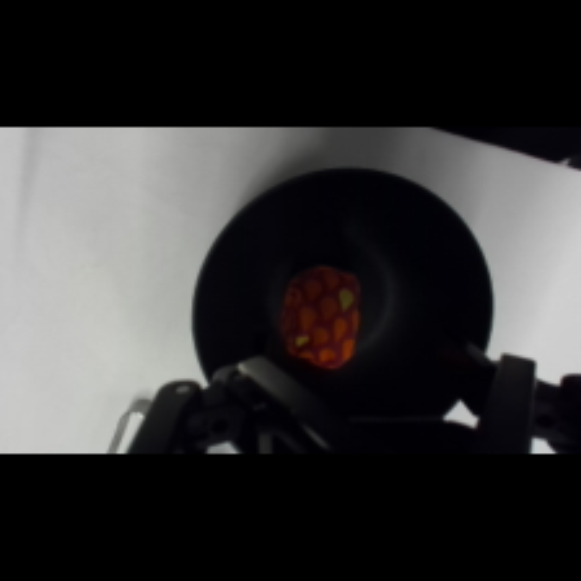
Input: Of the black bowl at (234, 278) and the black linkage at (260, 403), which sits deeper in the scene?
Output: Looks like the black bowl.
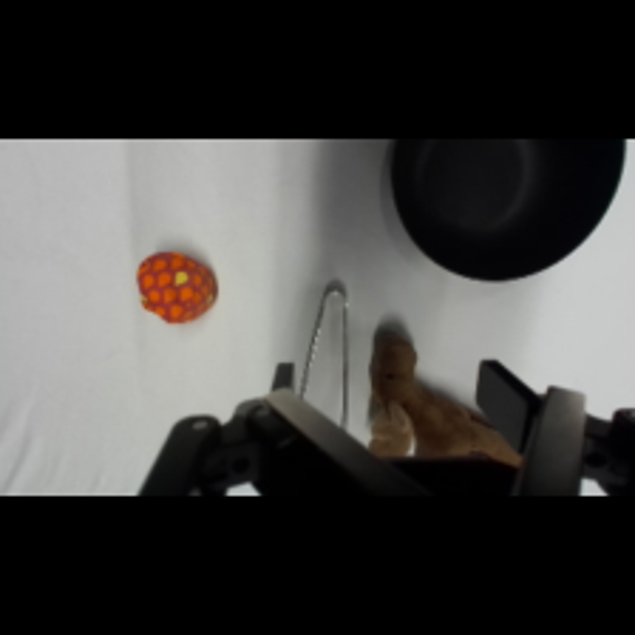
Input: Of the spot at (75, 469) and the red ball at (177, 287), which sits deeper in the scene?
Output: Looks like the spot at (75, 469).
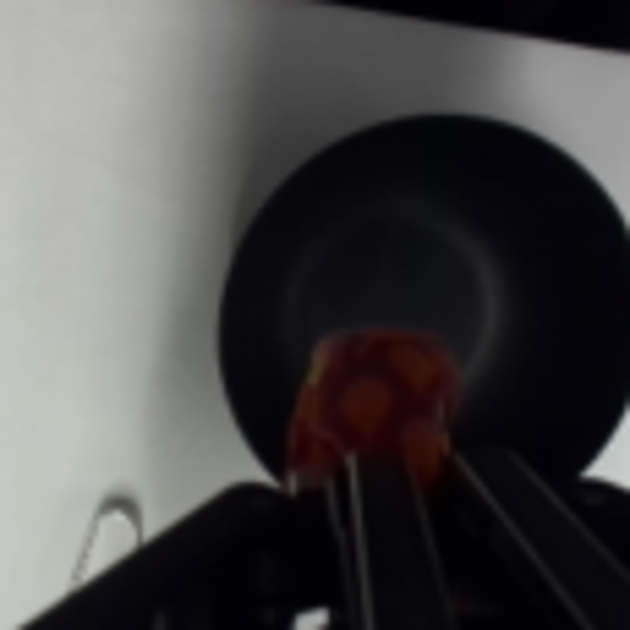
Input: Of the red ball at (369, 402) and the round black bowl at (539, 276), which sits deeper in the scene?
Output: Looks like the round black bowl.
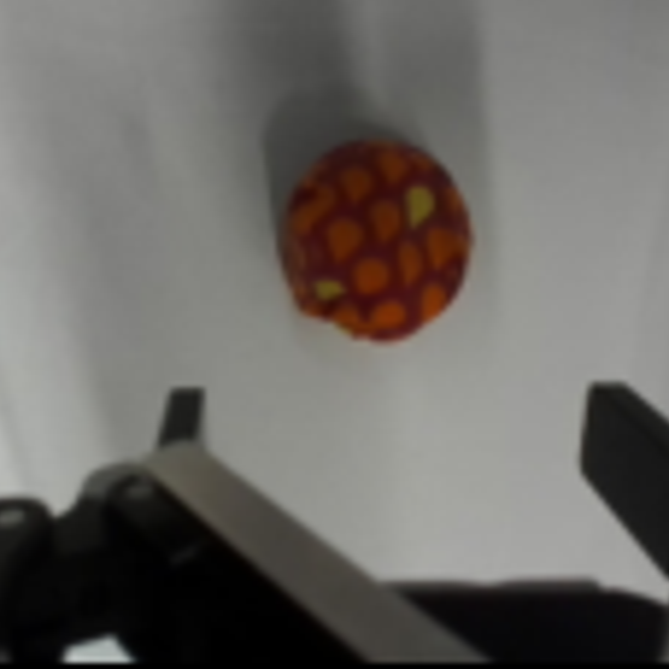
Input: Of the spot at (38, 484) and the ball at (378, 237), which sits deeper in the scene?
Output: Looks like the spot at (38, 484).
